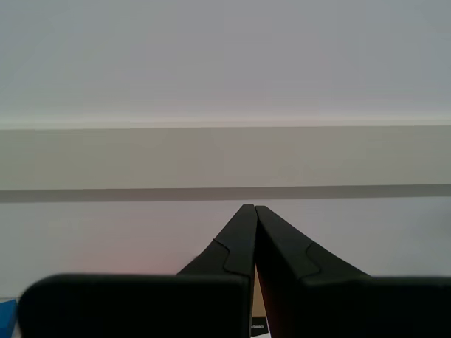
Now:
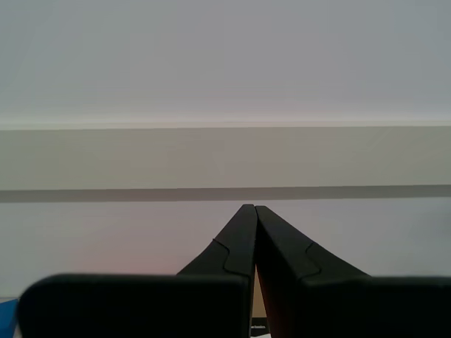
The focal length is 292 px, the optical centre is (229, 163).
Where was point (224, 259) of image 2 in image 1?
on the gripper
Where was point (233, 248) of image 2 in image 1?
on the gripper
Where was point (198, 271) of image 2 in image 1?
on the gripper
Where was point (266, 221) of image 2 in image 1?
on the gripper
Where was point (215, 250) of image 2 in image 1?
on the gripper
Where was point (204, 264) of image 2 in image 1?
on the gripper
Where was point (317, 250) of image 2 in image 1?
on the gripper
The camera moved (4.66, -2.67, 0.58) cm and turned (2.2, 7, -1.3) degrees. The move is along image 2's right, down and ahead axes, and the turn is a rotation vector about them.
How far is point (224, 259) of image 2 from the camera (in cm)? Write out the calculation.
Same point in image 1: it moves with the camera, so can't triangulate
Depth ≈ 6.4 cm
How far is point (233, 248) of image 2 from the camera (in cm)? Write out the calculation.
Same point in image 1: it moves with the camera, so can't triangulate
Depth ≈ 7.0 cm
